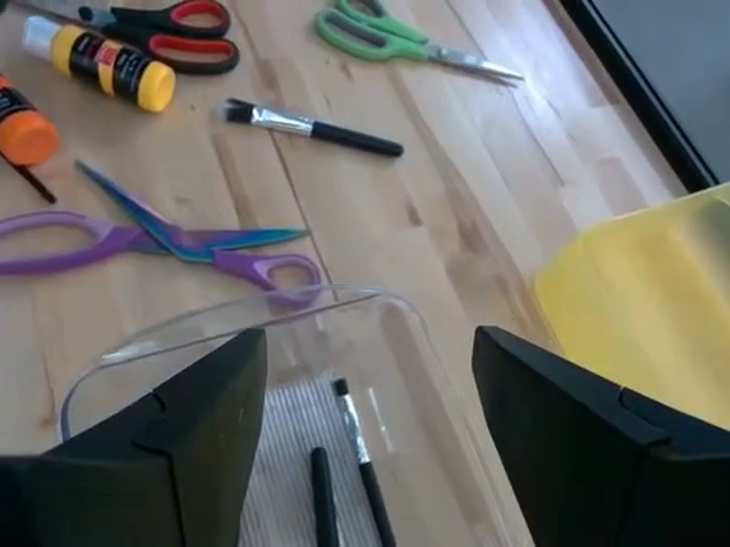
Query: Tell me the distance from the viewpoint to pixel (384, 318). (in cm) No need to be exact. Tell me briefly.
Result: Its depth is about 34 cm.
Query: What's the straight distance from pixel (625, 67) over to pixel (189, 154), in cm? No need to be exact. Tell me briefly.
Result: Straight line: 42 cm.
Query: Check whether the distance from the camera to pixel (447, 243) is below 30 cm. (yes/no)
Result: no
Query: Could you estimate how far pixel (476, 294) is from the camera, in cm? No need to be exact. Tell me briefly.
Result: I'd estimate 37 cm.
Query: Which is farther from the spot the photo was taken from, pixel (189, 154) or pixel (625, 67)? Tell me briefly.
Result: Probably pixel (625, 67).
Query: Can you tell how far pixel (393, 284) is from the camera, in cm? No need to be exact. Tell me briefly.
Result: That's 35 cm.
